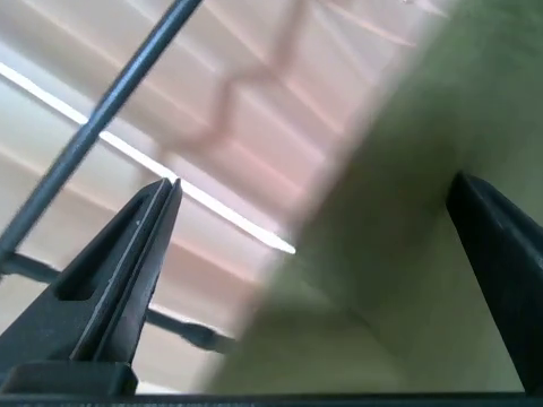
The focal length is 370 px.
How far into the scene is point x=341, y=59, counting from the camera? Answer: Estimated at 62.1 cm.
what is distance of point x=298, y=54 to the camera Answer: Maybe 58.9 cm.
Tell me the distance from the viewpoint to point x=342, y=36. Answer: Estimated at 60.0 cm.
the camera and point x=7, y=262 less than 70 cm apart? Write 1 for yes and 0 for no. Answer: 1
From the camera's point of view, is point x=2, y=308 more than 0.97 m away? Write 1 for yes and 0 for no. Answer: 0
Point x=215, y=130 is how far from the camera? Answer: 58.7 cm from the camera.
